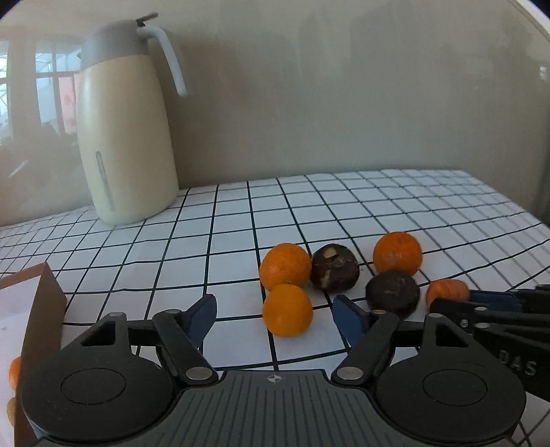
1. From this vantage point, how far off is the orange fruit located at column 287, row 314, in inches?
5.9 inches, roughly.
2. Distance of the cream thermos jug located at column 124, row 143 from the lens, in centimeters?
Roughly 25.4 centimeters from the viewpoint.
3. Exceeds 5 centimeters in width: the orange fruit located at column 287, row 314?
No
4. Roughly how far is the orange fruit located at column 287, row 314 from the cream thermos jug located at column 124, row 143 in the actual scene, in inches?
approx 10.5 inches
